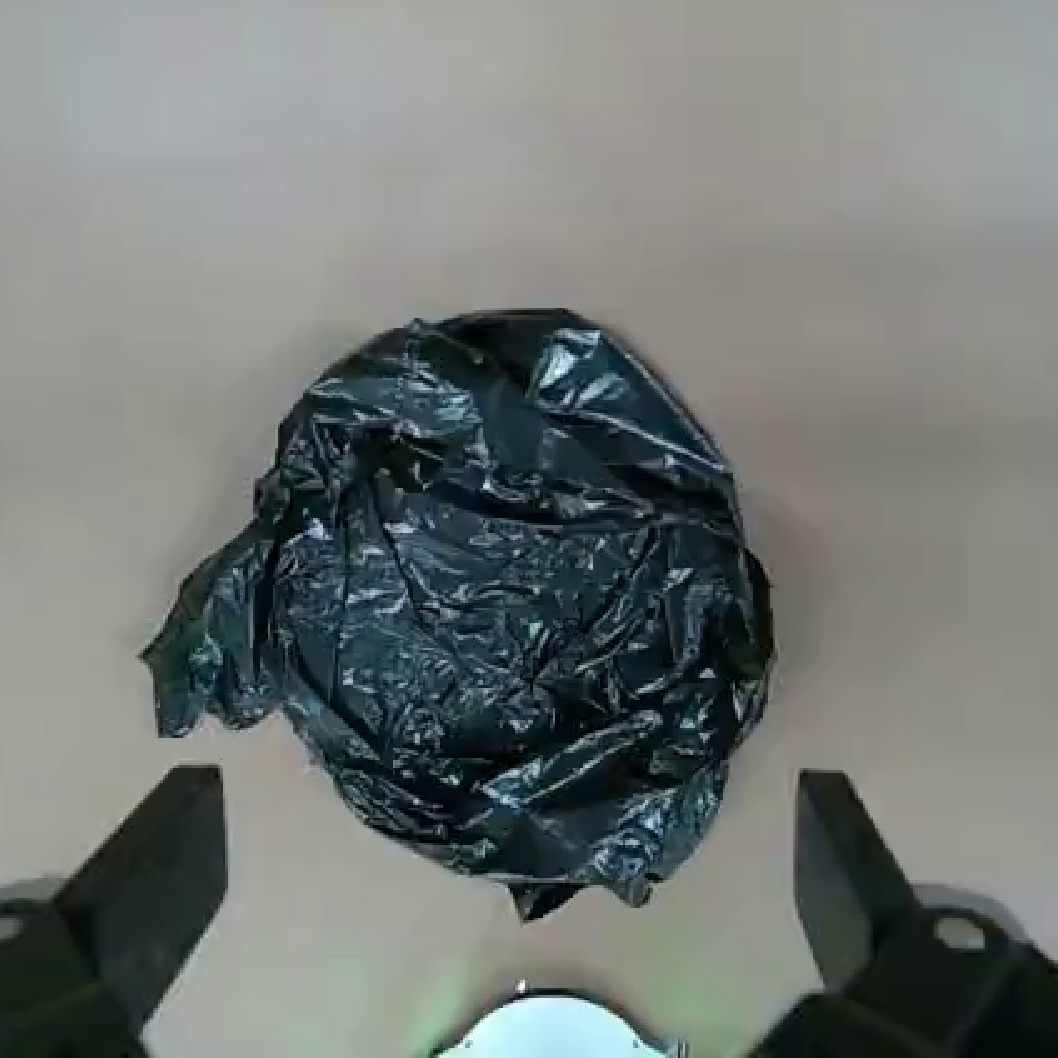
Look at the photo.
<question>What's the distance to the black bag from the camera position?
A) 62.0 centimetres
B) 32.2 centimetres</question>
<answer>A) 62.0 centimetres</answer>
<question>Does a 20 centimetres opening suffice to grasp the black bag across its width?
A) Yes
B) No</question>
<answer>B) No</answer>
